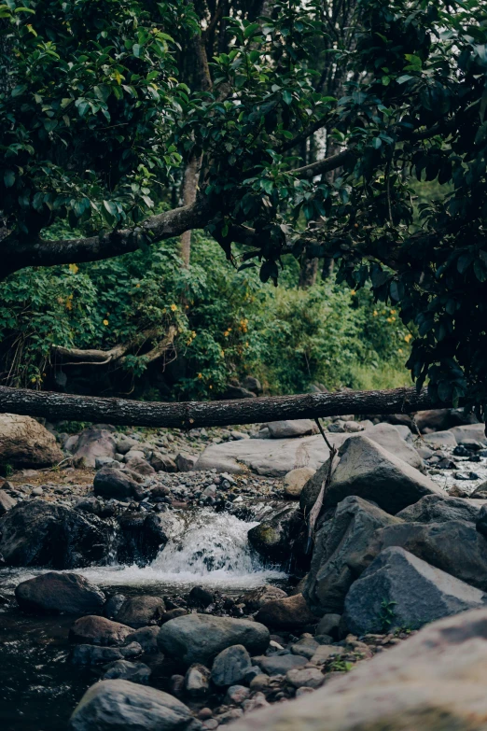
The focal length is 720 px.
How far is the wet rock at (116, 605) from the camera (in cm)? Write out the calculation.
Endpoints: (120, 593), (107, 618)
Real size ≈ 22.9 cm
Size in the image = √((120 − 107)² + (618 − 593)²) = 28 px
Distance from the camera = focal length × real size / size in the image = 720 × 22.9 / 28 = 588.9 cm
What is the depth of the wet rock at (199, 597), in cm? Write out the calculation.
Endpoints: (187, 598), (214, 597)
Real size ≈ 23.4 cm
Size in the image = √((214 − 187)² + (598 − 597)²) = 27 px
Distance from the camera = focal length × real size / size in the image = 720 × 23.4 / 27 = 624.0 cm
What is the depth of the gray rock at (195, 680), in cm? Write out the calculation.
Endpoints: (196, 664), (196, 696)
Real size ≈ 19.8 cm
Size in the image = 696 − 664 = 32 px
Distance from the camera = focal length × real size / size in the image = 720 × 19.8 / 32 = 445.5 cm
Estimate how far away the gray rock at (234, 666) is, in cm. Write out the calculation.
Endpoints: (231, 646), (231, 686)
Real size ≈ 24.7 cm
Size in the image = 686 − 646 = 40 px
Distance from the camera = focal length × real size / size in the image = 720 × 24.7 / 40 = 444.6 cm
